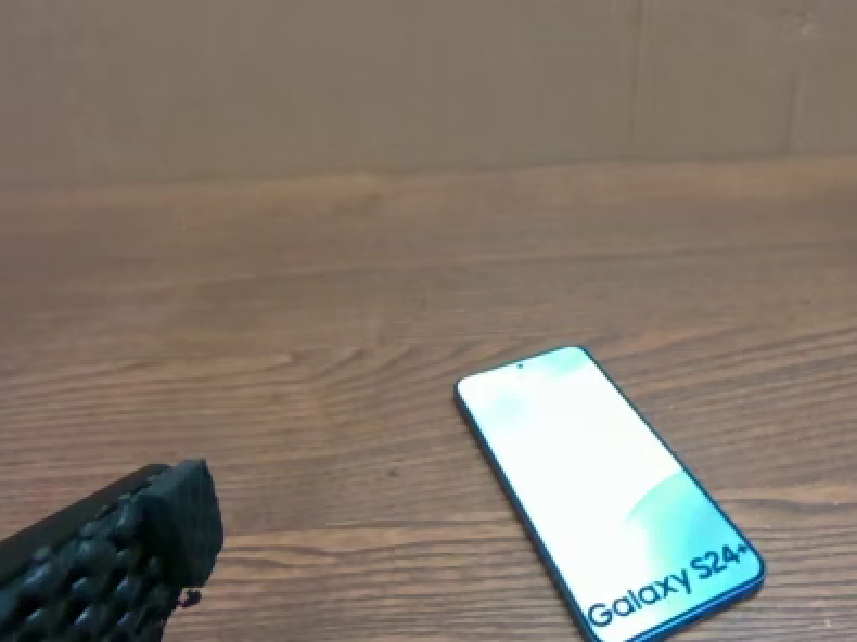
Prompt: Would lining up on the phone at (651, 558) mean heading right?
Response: yes

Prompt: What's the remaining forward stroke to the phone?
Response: 4.7 in

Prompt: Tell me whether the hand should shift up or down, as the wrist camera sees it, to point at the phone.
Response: down

